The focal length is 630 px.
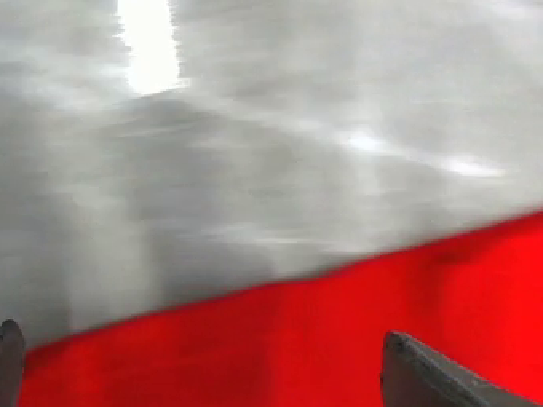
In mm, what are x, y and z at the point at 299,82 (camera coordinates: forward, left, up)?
(197, -8, 37)

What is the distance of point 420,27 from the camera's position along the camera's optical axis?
207 millimetres

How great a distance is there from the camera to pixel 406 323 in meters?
0.228

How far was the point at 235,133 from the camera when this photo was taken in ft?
0.635

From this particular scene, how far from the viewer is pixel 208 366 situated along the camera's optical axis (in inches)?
8.18

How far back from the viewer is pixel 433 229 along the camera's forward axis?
0.740 feet

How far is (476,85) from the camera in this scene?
21.8 centimetres

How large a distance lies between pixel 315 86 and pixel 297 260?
56 millimetres

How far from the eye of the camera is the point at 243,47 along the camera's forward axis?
189 millimetres

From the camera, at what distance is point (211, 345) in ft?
0.678

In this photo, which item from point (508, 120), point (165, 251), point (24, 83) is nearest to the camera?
point (24, 83)

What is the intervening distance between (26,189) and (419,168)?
127mm

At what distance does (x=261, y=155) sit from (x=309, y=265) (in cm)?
4.2

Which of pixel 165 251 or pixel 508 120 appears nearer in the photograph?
pixel 165 251

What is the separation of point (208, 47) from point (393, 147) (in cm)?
7.0

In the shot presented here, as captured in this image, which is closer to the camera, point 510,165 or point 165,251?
point 165,251

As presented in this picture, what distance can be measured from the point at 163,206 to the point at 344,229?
6.2 centimetres

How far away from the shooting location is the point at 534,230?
23.6 centimetres

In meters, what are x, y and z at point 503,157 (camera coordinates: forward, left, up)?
(0.229, -0.081, 0.016)

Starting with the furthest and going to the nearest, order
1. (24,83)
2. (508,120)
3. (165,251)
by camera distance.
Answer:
(508,120) → (165,251) → (24,83)

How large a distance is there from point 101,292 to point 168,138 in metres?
0.052

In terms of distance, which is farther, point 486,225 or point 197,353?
point 486,225

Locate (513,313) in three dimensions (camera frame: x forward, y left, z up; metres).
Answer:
(0.241, -0.092, -0.042)
